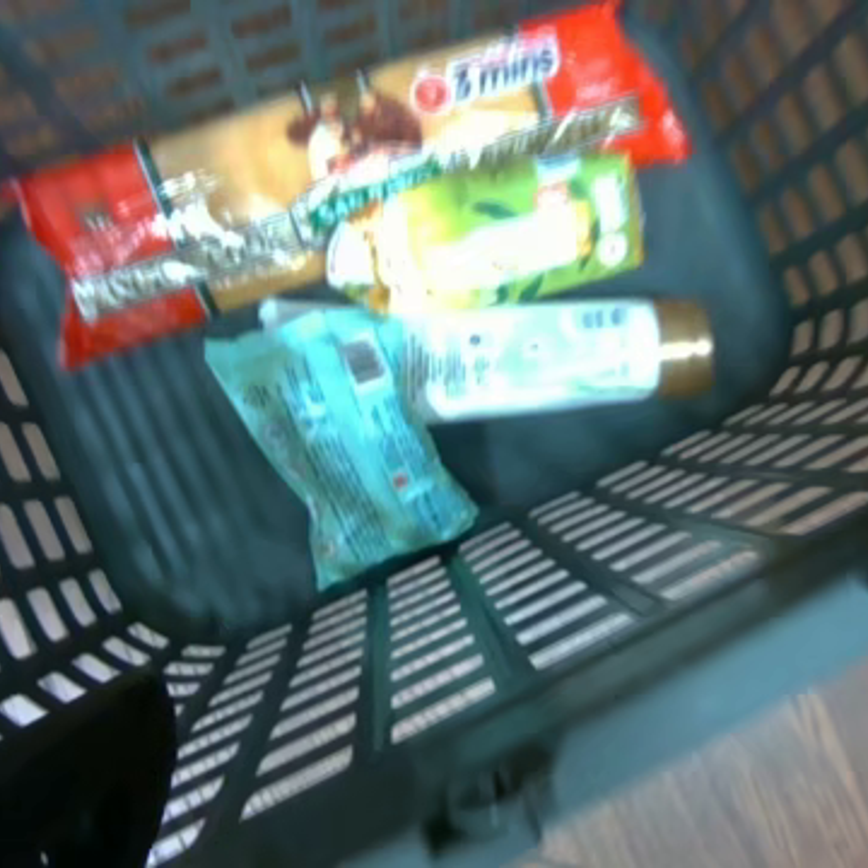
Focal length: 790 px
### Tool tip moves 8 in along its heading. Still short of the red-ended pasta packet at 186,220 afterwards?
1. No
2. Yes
2.

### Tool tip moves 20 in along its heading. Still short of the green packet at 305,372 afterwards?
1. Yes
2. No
2.

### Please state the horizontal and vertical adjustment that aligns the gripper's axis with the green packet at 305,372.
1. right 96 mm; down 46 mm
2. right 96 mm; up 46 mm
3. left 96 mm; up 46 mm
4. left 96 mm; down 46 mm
4.

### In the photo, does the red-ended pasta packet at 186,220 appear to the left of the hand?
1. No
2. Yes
2.

